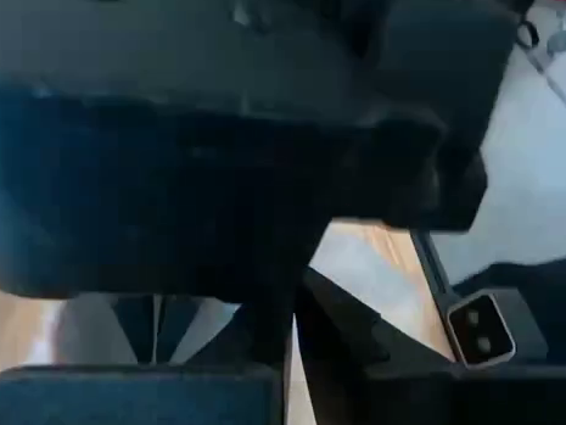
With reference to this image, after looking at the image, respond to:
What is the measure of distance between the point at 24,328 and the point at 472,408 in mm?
250

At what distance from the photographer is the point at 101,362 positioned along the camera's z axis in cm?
21.8

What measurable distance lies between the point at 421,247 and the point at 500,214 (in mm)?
1299

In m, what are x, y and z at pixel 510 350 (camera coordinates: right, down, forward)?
(0.133, 0.081, 0.238)

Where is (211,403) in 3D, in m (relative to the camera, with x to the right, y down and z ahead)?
(-0.006, 0.017, 0.035)

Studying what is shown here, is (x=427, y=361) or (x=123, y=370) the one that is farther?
(x=427, y=361)

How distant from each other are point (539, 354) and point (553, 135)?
1.950 metres

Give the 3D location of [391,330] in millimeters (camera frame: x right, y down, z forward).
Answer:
(19, 21, 70)

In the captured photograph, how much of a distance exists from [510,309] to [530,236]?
1370 mm

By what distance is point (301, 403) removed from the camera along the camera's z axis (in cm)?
23.9

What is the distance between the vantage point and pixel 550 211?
152.3 centimetres

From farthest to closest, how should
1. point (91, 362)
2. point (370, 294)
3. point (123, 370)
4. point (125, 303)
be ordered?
point (370, 294)
point (91, 362)
point (125, 303)
point (123, 370)

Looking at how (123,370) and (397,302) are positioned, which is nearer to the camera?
(123,370)

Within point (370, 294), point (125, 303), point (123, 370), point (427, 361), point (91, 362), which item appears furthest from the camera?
point (370, 294)

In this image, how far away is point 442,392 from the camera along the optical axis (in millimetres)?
39

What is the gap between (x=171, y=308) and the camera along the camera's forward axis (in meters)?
0.146

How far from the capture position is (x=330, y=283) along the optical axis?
0.312 ft

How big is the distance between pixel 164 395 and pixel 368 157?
0.040m

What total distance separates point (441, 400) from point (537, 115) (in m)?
2.239

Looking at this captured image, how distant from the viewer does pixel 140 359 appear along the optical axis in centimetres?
15.6

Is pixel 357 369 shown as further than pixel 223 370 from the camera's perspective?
Yes

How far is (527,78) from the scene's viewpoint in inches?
81.64

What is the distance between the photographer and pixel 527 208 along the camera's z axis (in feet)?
4.925
